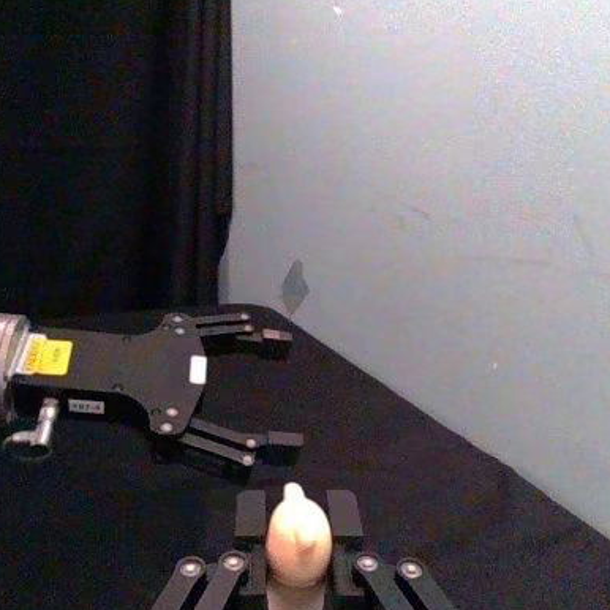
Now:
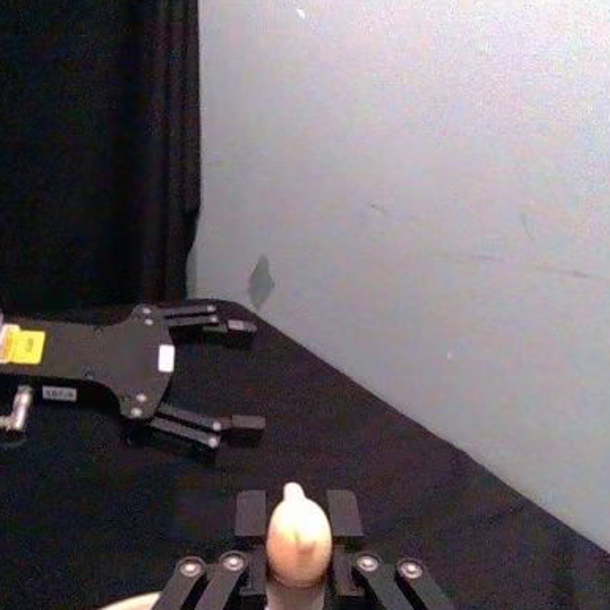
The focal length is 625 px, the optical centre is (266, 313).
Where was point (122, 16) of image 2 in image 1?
[153, 17]
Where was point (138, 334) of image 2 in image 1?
[168, 344]
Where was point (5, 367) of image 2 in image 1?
[30, 378]
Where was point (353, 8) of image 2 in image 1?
[391, 2]
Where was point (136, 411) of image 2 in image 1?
[166, 426]
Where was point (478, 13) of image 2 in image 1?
[526, 3]
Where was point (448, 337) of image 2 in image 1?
[491, 345]
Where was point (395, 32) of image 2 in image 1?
[436, 26]
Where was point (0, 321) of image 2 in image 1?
[26, 330]
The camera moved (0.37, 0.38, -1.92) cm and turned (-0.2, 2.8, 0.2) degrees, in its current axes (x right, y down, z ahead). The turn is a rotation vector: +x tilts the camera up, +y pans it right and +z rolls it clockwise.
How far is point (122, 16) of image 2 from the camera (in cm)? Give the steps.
Match in image 1: (153, 17)
Lens distortion: small
Without the rotation = (153, 17) rotated by (0.2, -2.8, -0.2) degrees = (120, 12)
Parallax in y = 12 - 16 = -4 px, too small to triangulate
Depth ≈ 87.8 cm
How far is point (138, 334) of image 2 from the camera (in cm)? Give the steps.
Match in image 1: (168, 344)
Lens distortion: small
Without the rotation = (168, 344) rotated by (0.2, -2.8, -0.2) degrees = (137, 342)
Parallax in y = 342 - 334 = 8 px, too small to triangulate
Depth ≈ 35.7 cm
